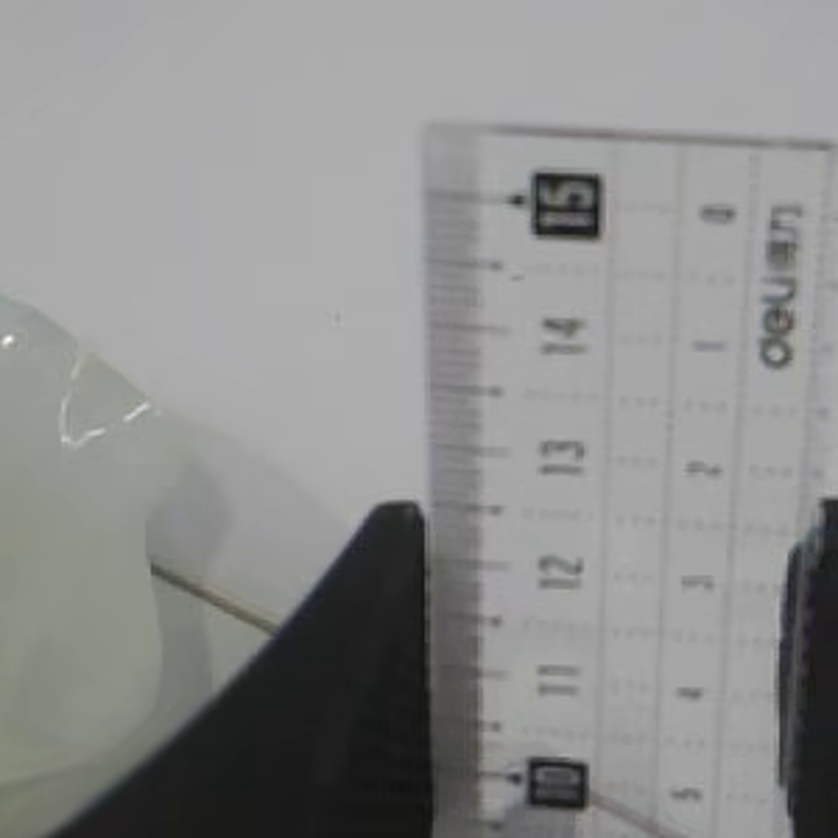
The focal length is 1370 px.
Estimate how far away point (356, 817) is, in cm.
8.2
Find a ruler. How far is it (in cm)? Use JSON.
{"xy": [629, 286], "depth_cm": 10.4}
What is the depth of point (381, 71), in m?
0.609
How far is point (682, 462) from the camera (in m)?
0.108
